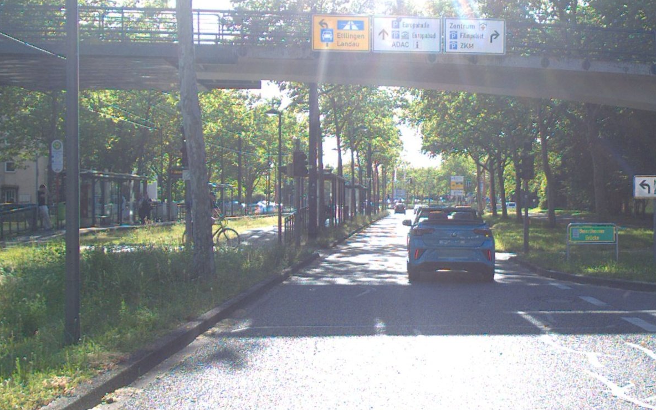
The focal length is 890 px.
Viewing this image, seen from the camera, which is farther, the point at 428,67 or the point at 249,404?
the point at 428,67

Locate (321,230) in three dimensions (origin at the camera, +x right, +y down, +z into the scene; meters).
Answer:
(-0.25, 0.96, 35.54)

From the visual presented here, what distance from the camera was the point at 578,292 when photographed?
49.9 ft

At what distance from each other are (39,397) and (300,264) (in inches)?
554

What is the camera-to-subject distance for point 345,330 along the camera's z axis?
35.3ft

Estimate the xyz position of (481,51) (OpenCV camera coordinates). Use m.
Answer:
(4.45, -4.22, 25.61)

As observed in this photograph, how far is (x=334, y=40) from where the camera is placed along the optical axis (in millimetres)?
25583

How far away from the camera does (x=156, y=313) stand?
1022 centimetres

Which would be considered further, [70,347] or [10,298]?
[10,298]

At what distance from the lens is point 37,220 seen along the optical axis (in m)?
37.7

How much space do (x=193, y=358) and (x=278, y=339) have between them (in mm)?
1283

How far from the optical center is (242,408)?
685 centimetres

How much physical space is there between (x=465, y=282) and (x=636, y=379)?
987 cm

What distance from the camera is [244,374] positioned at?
8079 mm

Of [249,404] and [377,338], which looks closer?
[249,404]

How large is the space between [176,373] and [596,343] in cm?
447

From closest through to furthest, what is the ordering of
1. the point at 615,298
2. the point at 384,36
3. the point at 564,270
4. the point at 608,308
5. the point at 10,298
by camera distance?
the point at 10,298 → the point at 608,308 → the point at 615,298 → the point at 564,270 → the point at 384,36

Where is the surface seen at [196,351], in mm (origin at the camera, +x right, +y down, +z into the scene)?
(-1362, 1451, 9475)

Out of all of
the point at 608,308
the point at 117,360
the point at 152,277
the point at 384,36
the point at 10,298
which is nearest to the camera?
the point at 117,360

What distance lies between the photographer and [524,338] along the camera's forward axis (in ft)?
32.2

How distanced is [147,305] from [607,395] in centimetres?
684

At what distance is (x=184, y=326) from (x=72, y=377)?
3094mm

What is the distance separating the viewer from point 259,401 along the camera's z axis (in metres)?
7.03
